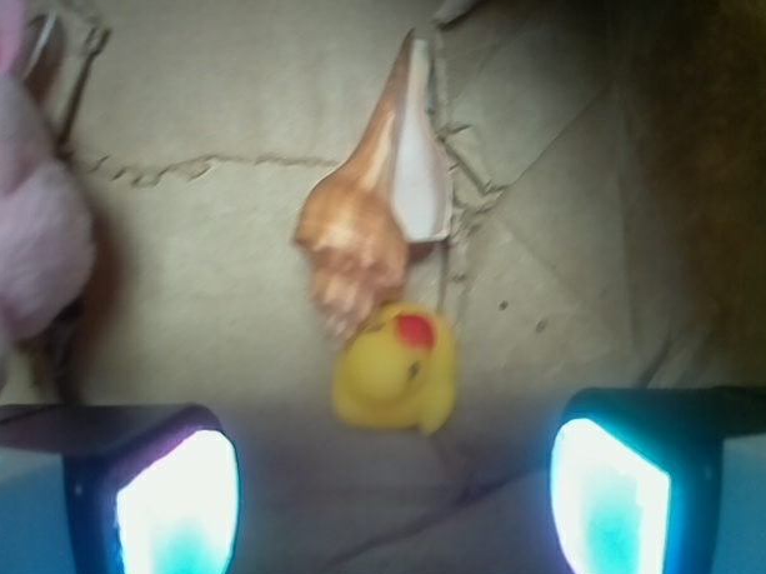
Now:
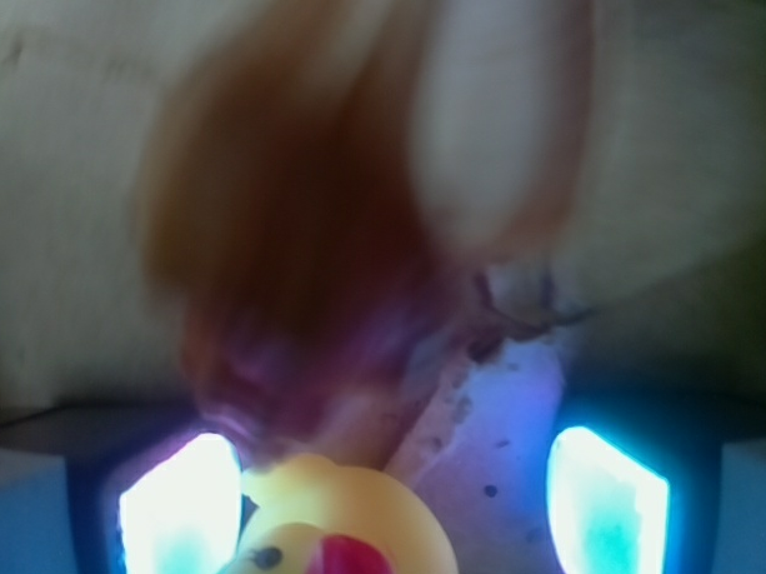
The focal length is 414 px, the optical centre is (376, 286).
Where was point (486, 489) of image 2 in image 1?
[504, 306]
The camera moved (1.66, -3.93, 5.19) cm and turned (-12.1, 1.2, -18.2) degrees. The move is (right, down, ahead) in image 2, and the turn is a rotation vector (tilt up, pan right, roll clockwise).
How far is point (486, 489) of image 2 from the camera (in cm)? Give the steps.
In image 1: (504, 306)
Lens distortion: small
Without the rotation = (504, 306) rotated by (12.1, -1.2, 18.2) degrees = (496, 257)
Shift in y = 257 - 489 = -232 px
Pixels from centre = 257 - 286 = -29 px
Depth = (focal length * move down - pixels from centre * move ahead) / shift = (414 * (-3.93) - (-29) * 5.19) / (-232) = (-1627.02 - (-150.51)) / (-232) = -1476.51 / (-232) = 6.4 cm
